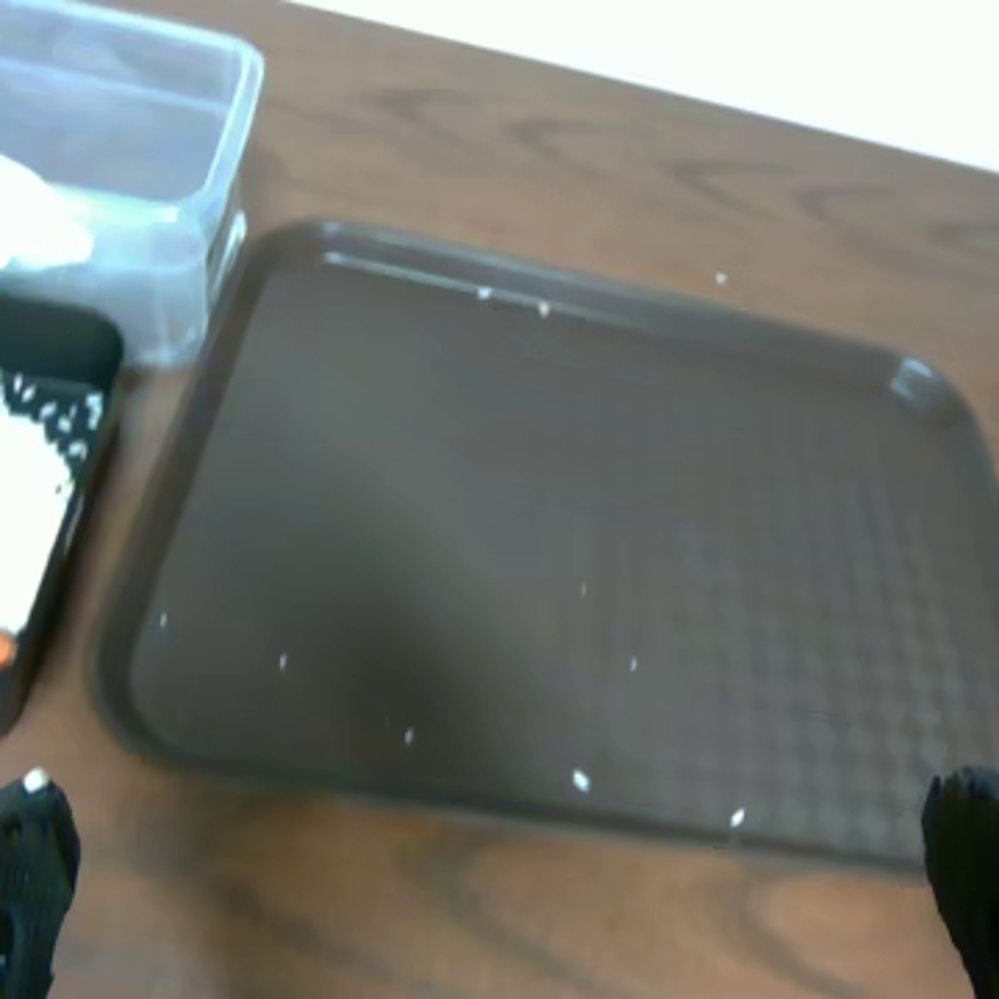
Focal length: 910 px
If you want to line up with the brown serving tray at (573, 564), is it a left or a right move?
right

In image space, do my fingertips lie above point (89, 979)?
yes

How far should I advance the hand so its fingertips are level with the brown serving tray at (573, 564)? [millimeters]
278

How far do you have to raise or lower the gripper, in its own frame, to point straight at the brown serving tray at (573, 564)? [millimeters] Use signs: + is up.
-130

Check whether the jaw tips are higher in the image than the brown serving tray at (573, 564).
no

